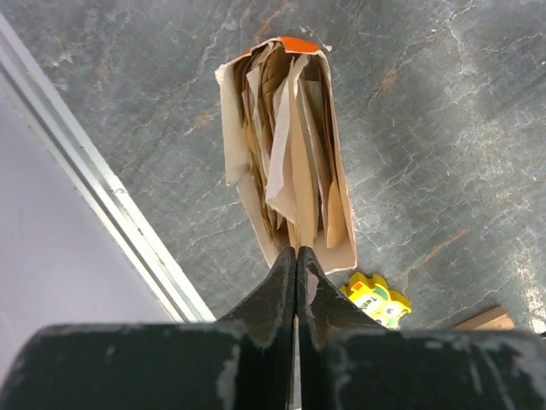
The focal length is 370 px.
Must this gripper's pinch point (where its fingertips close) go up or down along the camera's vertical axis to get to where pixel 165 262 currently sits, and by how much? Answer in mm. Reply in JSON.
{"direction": "down", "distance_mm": 44}

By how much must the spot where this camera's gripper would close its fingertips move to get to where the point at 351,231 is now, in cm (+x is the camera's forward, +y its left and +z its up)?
(7.9, -4.0, 0.2)

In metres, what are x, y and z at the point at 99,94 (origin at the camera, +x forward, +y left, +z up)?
(0.339, 0.153, 0.098)

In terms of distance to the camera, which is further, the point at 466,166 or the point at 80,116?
the point at 80,116

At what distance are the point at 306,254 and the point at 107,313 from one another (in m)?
0.34

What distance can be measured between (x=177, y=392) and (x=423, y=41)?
326 mm

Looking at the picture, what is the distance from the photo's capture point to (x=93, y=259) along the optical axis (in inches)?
16.26

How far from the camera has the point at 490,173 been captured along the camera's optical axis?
327 millimetres

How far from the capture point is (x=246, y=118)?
0.20m

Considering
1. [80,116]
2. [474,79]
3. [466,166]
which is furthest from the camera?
[80,116]

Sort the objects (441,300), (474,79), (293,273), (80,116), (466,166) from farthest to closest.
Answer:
(441,300)
(80,116)
(466,166)
(474,79)
(293,273)

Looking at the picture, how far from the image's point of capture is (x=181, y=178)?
1.192 ft

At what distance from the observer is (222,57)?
0.31 meters

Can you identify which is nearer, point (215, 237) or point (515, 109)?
point (515, 109)

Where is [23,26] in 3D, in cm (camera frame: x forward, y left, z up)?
(32.2, 20.6, 14.9)

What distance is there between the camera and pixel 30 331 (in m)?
0.32

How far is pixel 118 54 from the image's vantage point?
32.3 centimetres

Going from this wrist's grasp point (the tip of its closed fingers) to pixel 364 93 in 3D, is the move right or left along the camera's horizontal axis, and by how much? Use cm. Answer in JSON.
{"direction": "right", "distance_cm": 6.9}

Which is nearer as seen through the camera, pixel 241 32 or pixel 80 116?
pixel 241 32

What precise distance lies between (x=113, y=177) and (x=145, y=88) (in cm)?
9.5

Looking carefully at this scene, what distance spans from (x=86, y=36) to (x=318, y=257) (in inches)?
10.55

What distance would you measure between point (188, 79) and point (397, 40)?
0.18 m

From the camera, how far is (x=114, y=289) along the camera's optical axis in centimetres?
42.2

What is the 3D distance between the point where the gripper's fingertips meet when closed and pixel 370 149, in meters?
0.21

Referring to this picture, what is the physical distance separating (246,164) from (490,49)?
0.23m

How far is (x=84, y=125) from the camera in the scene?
0.35 meters

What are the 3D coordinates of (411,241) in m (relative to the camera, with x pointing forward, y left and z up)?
(0.364, -0.141, -0.037)
